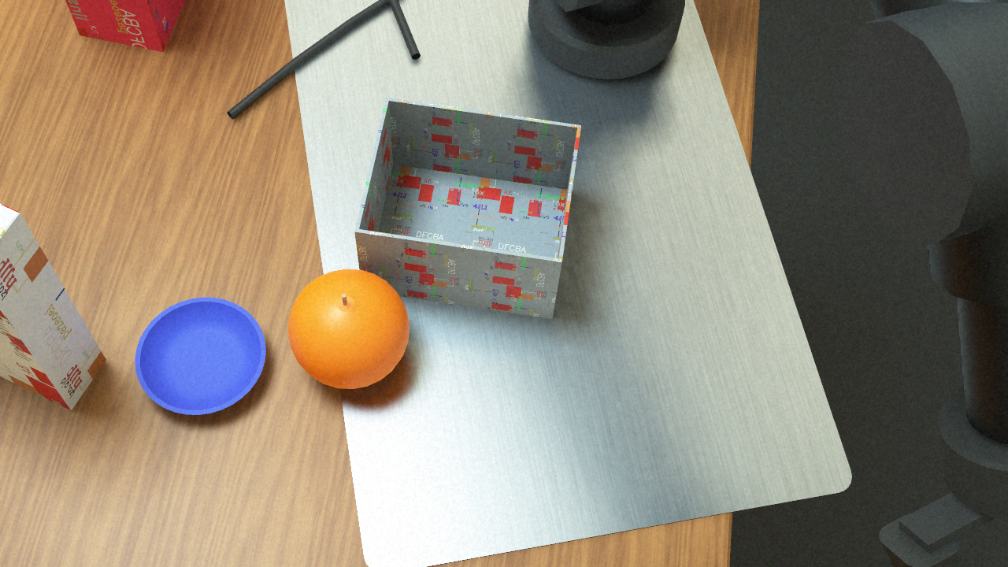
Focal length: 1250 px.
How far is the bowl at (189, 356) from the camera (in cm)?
74.6
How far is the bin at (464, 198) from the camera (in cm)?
78.2
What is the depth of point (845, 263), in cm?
156.5
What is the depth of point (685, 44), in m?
0.90
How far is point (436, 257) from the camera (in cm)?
74.5
